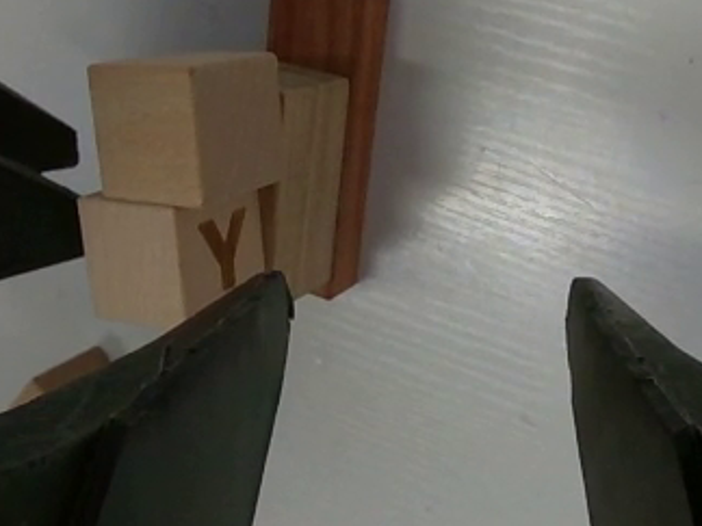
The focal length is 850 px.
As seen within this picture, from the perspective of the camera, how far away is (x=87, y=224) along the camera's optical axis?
20.4 centimetres

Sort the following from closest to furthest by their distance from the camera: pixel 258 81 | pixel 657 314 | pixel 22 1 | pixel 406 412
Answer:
pixel 258 81 → pixel 657 314 → pixel 406 412 → pixel 22 1

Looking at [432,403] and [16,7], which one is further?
[16,7]

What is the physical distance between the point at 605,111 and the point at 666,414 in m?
0.136

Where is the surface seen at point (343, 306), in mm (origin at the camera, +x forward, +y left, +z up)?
(268, 2, -13)

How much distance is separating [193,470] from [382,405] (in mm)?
171

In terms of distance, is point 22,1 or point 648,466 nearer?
point 648,466

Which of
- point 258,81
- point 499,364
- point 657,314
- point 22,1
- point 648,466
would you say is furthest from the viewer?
point 22,1

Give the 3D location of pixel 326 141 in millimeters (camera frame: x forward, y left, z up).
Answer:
(222, 6, 32)

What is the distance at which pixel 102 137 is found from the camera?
0.635 feet

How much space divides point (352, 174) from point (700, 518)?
181mm

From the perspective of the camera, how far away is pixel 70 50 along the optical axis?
29.7 centimetres

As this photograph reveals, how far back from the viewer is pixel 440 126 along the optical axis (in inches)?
9.09

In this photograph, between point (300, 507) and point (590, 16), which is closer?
point (590, 16)

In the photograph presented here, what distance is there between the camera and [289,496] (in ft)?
1.002

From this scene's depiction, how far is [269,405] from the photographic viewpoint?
14.1 centimetres

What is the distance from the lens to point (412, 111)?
0.234m

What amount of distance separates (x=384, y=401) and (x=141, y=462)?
0.611ft

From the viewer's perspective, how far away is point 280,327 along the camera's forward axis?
0.149 metres

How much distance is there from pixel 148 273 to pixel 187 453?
101 millimetres

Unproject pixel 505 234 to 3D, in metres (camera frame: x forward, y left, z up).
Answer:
(0.230, -0.043, 0.008)

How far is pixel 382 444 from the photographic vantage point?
0.276 metres

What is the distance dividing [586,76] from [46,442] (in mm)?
163
